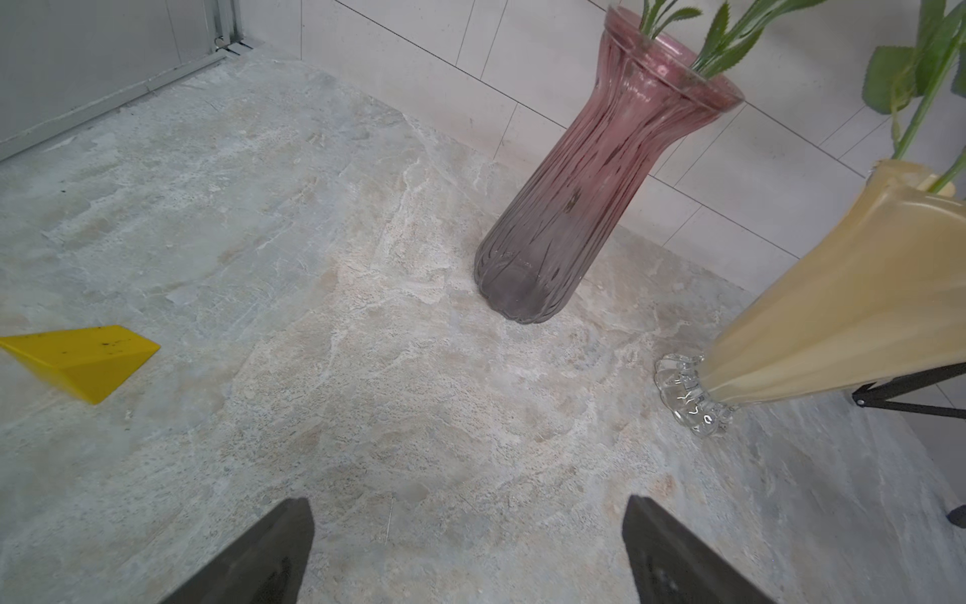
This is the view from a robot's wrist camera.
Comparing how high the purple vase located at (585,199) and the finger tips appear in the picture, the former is higher.
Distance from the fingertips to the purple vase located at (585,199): 22.7 centimetres.
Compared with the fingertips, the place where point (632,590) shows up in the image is lower.
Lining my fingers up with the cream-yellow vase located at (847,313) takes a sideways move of 25.7 centimetres right.
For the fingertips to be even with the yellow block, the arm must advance 7.8 centimetres.
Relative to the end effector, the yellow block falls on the left.
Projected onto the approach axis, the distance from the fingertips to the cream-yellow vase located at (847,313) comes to 14.3 centimetres.
